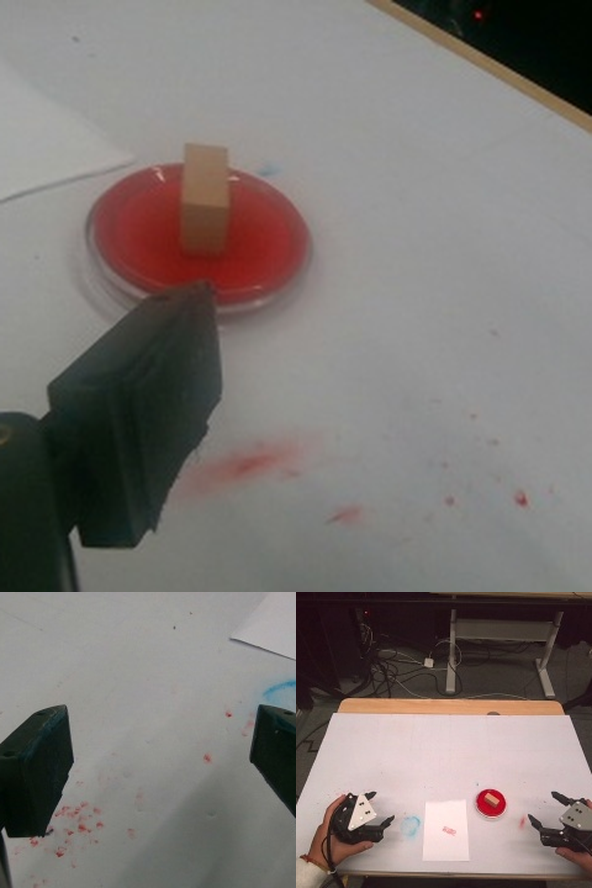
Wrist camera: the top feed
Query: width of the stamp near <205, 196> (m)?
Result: That'd be about 0.015 m.
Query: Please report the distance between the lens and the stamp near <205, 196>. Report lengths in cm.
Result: I'd say 17.4 cm.
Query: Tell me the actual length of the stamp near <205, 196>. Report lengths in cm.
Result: About 3.9 cm.
